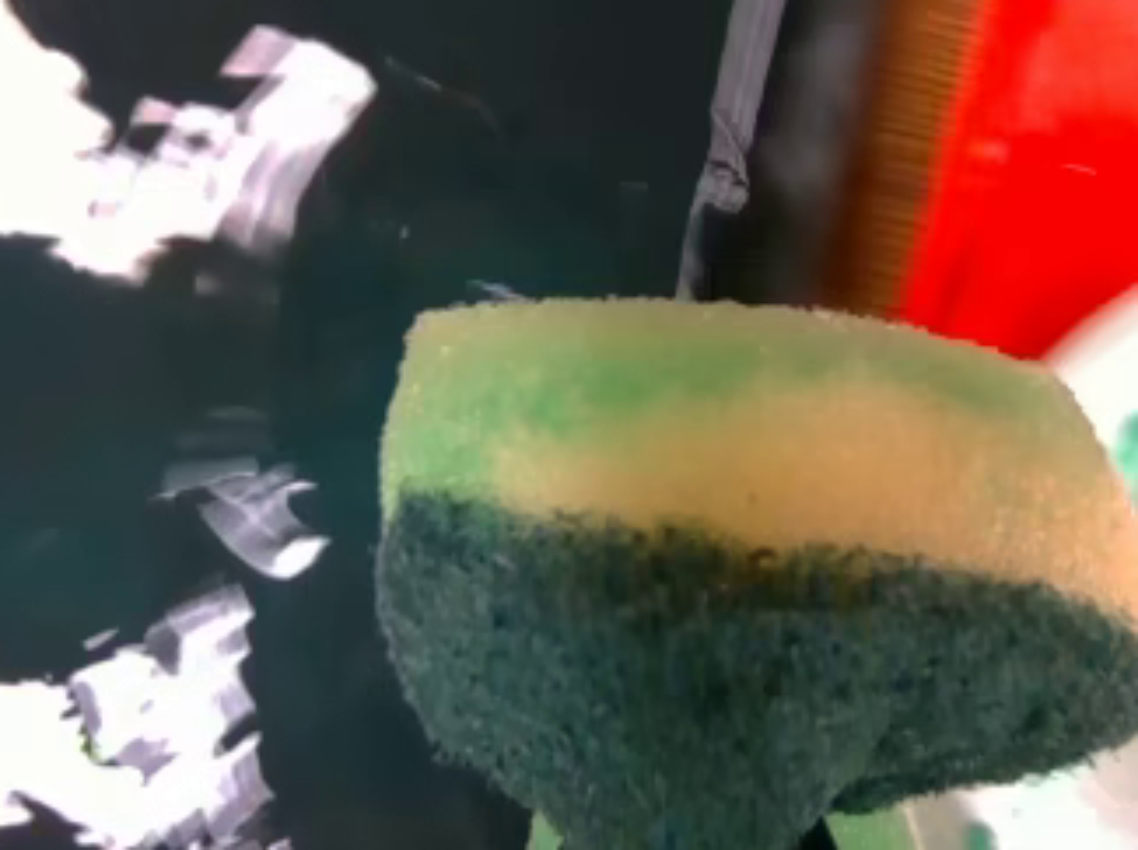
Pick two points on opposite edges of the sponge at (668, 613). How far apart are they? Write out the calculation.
Actual size ≈ 4.7 cm
Edge pixels: (478, 765), (995, 353)
Size in the image = sqrt((995 - 478)^2 + (765 - 353)^2) = 661 px
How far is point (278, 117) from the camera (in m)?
0.19
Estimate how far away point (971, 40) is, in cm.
21.4
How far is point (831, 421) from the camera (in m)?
0.07
